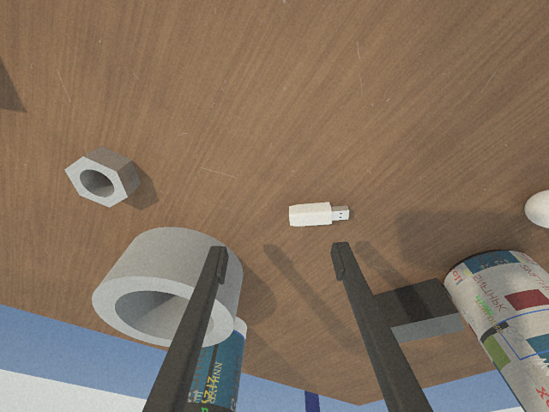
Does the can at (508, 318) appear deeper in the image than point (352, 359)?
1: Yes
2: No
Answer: 2
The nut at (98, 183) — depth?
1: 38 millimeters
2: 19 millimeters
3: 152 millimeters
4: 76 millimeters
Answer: 3
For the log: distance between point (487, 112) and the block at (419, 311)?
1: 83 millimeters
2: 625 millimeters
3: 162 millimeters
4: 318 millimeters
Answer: 3
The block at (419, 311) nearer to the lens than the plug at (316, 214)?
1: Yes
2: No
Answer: 2
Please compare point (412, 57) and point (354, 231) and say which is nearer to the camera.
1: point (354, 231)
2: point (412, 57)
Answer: 2
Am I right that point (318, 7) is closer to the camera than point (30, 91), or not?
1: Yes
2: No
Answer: 1
